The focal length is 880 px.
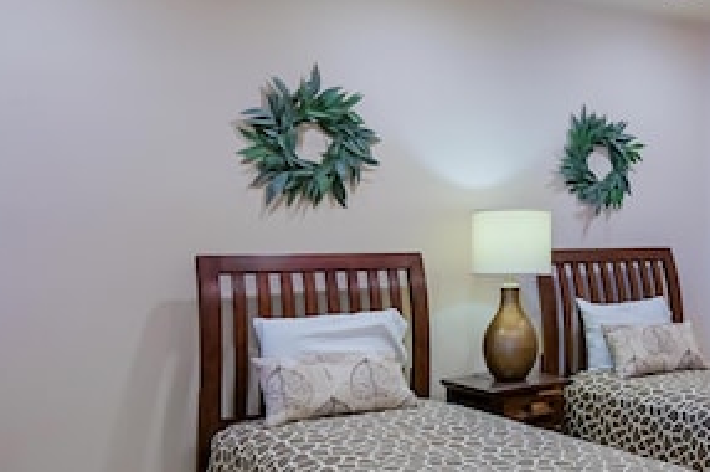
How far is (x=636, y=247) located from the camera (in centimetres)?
508

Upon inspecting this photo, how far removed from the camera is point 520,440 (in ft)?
9.82

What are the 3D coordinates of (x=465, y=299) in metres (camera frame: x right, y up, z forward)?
(0.58, -0.33, 4.55)

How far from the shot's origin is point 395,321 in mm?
3951

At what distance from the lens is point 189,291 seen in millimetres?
3864

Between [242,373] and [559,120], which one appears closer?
[242,373]

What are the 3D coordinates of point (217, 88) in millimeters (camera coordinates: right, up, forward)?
(-568, 631, 3946)

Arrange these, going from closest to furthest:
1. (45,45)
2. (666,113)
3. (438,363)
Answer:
(45,45) < (438,363) < (666,113)

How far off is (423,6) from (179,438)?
234 centimetres

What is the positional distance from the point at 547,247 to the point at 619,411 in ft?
2.83

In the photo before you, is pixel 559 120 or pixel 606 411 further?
pixel 559 120

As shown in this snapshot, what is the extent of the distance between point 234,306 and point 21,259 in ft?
2.70

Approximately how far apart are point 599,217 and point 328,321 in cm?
200

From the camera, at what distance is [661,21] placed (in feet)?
17.1

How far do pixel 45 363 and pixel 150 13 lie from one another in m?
1.46

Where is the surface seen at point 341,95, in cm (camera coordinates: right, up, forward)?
(-5, 65, 416)

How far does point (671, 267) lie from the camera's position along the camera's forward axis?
5.04m

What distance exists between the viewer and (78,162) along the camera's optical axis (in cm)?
367

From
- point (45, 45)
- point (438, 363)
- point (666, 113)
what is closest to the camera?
point (45, 45)

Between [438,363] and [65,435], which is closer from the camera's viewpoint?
[65,435]

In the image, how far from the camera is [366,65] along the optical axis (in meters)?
4.27

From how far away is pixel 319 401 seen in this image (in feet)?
11.4

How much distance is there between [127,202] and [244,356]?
0.79 meters
